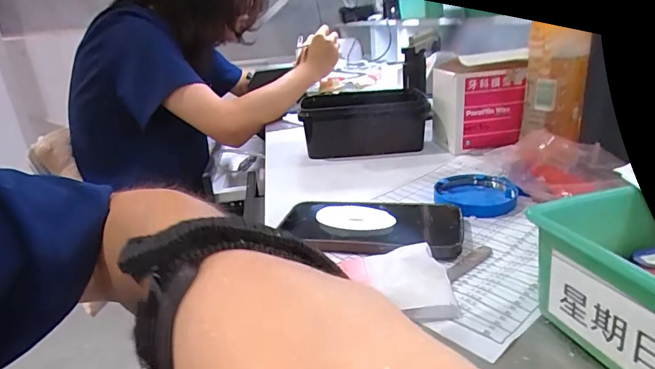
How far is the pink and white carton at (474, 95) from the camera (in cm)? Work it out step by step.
Opposite edges: (479, 53), (479, 149)
Actual size ~ 13.4 cm
Size in pixels = 149 - 53 = 96 px
Focal length ~ 420 px
Distance = focal length * actual size / size in pixels = 420 * 13.4 / 96 = 58.6 cm
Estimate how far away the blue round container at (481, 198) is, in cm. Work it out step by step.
Opposite edges: (433, 192), (517, 199)
Actual size ~ 8.6 cm
Size in pixels = sqrt((517 - 433)**2 + (199 - 192)**2) = 84 px
Distance = focal length * actual size / size in pixels = 420 * 8.6 / 84 = 43.0 cm
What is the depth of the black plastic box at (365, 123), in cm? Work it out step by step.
Opposite edges: (299, 117), (430, 108)
Actual size ~ 20.3 cm
Size in pixels = sqrt((430 - 299)**2 + (117 - 108)**2) = 131 px
Distance = focal length * actual size / size in pixels = 420 * 20.3 / 131 = 65.1 cm
